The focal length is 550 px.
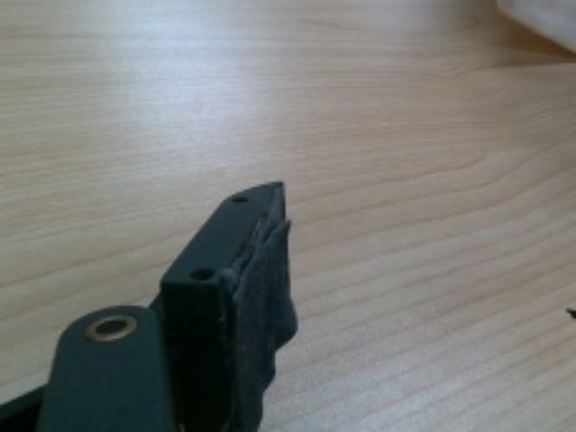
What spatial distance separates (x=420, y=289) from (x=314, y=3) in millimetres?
157

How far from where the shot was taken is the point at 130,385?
6.2cm

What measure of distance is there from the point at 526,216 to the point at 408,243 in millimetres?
47

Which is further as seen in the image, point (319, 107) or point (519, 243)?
point (319, 107)

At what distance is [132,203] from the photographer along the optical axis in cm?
15.4

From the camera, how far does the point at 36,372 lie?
0.120 metres

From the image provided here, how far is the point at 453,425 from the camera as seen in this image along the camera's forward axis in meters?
0.120

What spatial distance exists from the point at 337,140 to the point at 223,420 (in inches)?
4.86

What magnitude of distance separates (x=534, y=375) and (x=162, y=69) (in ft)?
0.502

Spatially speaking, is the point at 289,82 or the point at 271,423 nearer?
the point at 271,423

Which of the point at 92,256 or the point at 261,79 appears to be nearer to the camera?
the point at 92,256

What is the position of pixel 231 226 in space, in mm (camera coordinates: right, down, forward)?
(-8, 2, 87)

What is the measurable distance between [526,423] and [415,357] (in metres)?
0.030

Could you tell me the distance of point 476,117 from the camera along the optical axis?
0.207 meters

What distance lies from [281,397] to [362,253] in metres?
0.048

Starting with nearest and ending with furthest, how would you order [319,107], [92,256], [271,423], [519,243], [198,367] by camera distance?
[198,367], [271,423], [92,256], [519,243], [319,107]

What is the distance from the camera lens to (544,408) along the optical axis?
0.125 metres

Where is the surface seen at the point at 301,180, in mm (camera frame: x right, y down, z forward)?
(5, -11, 169)

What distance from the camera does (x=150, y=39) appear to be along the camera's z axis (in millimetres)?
209

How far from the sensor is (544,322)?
14.3 cm

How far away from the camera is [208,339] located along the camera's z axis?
0.073m

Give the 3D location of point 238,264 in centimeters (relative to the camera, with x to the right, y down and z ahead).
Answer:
(-0.6, 0.6, 7.6)

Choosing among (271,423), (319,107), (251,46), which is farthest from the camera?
(251,46)
